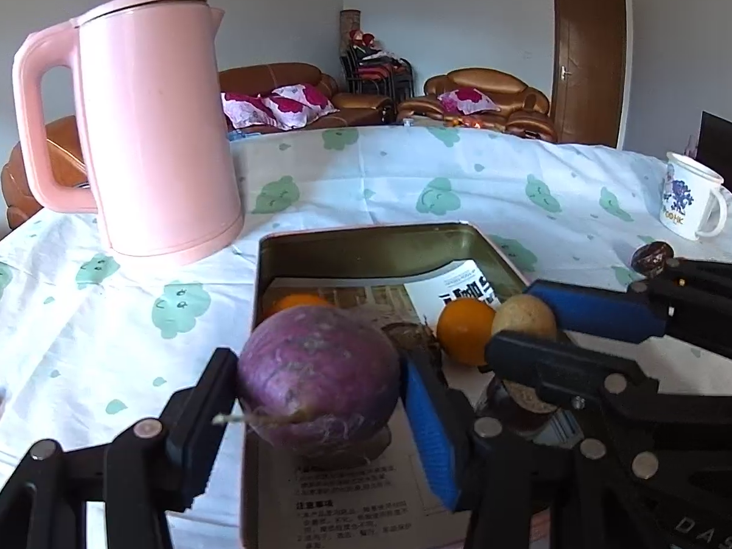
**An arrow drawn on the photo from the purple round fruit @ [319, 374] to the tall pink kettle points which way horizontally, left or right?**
left

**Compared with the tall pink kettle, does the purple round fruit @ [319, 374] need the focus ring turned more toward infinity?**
no

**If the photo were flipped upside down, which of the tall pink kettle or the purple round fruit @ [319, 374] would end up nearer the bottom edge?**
the tall pink kettle

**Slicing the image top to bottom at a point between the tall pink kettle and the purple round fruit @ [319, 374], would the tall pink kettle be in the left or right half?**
left

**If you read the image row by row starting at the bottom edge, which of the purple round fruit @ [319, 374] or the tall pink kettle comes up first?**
the purple round fruit

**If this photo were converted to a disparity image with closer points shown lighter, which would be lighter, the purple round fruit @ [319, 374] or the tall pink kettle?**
the purple round fruit

